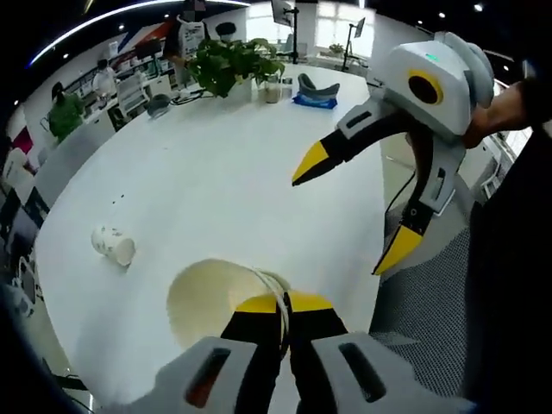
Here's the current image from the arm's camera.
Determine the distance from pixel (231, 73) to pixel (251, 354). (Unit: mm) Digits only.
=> 735
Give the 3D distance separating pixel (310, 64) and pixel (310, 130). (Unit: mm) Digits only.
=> 3272
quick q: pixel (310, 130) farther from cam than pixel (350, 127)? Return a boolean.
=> True
